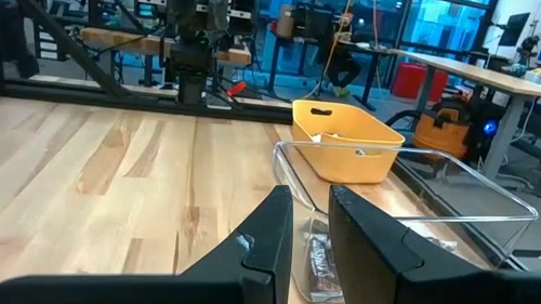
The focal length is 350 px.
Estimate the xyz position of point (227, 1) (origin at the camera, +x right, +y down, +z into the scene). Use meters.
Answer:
(-0.066, -0.235, 0.547)

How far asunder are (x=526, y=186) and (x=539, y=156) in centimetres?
29.2

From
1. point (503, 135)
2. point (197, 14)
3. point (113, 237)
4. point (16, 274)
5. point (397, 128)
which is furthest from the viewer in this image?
point (397, 128)

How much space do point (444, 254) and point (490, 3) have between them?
224.04 inches

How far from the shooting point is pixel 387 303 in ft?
0.21

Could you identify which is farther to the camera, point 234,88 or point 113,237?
point 234,88

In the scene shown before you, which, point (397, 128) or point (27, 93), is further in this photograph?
point (397, 128)

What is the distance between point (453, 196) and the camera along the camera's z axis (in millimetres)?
495

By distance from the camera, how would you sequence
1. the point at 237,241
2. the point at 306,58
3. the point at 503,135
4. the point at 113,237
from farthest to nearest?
the point at 306,58 → the point at 503,135 → the point at 113,237 → the point at 237,241

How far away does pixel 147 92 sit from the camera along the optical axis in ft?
2.54

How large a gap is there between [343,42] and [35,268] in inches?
166.92

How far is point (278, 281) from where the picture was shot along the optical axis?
6.6 cm

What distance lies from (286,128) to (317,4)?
12.329 feet

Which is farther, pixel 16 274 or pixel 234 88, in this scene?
pixel 234 88

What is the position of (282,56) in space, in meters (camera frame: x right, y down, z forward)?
(0.156, -1.171, 4.307)

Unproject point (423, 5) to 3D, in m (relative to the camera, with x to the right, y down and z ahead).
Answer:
(2.034, -1.941, 4.531)

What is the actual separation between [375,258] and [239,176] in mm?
456

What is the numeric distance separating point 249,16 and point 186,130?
0.762ft

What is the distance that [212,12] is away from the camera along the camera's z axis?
0.51 meters

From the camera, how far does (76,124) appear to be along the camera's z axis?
1.985ft

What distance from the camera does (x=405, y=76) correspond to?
15.591 ft

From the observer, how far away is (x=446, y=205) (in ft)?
1.64

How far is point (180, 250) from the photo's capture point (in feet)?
1.17
